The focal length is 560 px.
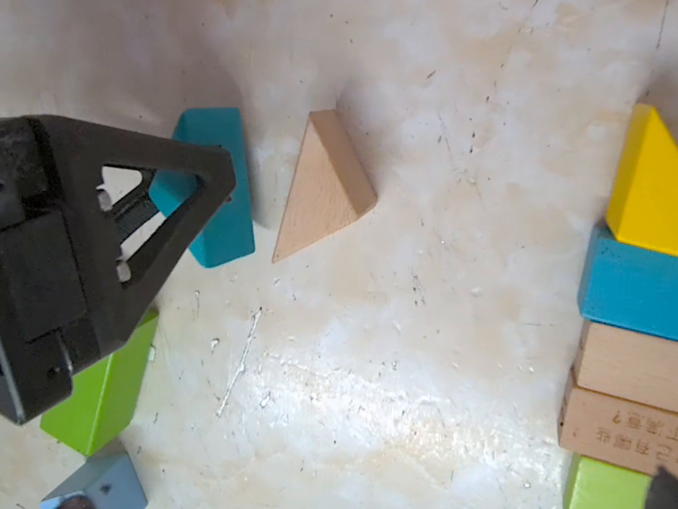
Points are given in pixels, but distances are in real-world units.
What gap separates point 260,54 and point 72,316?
4.94 inches

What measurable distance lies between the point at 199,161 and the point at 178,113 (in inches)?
2.20

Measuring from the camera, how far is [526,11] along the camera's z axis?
195 millimetres

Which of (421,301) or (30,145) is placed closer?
(30,145)

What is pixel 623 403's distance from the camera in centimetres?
20.4

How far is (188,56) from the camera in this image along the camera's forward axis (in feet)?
0.795

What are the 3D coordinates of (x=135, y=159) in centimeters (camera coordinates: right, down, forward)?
(-6.4, -2.9, 18.1)

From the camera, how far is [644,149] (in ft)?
0.554

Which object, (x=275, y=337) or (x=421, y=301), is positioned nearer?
(x=421, y=301)

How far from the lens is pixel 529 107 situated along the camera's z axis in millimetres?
203

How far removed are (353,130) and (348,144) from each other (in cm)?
1.0

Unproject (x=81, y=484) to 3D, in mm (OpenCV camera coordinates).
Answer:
(-122, 101, 286)

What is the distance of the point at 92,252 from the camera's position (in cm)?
16.3

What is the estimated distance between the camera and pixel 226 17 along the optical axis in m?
0.232

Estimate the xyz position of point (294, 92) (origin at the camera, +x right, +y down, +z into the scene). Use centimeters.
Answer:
(-1.8, -6.4, 23.1)

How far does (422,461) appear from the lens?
0.252 metres

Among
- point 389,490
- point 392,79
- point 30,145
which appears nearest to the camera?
point 30,145

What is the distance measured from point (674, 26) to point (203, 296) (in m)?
0.219

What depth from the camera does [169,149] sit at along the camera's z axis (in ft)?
0.635

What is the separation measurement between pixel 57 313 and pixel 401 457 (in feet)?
0.521

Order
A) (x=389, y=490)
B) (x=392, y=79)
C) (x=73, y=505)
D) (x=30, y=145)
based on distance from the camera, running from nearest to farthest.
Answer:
(x=73, y=505) → (x=30, y=145) → (x=392, y=79) → (x=389, y=490)

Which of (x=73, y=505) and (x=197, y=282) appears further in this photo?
(x=197, y=282)

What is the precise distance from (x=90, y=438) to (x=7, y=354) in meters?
0.138
